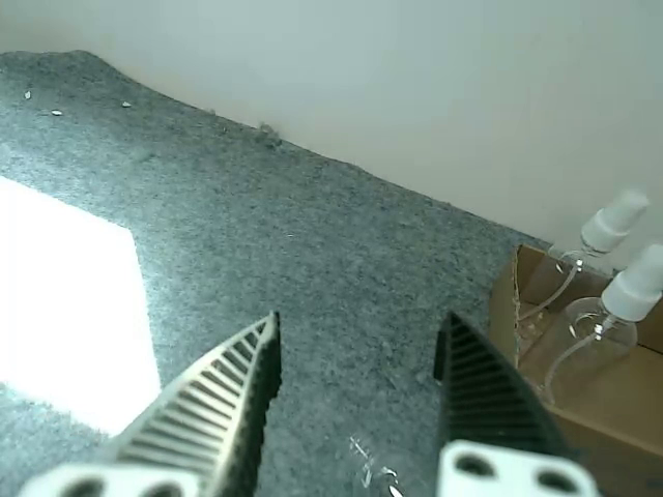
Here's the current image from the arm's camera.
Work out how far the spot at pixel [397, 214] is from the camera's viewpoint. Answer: 0.527 metres.
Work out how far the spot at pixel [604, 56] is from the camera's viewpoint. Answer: 0.448 metres.
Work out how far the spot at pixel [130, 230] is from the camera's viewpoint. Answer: 0.422 metres.
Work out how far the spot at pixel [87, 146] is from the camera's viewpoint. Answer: 0.501 metres.
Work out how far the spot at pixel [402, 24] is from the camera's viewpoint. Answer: 0.490 metres.
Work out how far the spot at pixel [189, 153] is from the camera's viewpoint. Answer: 0.530 metres.
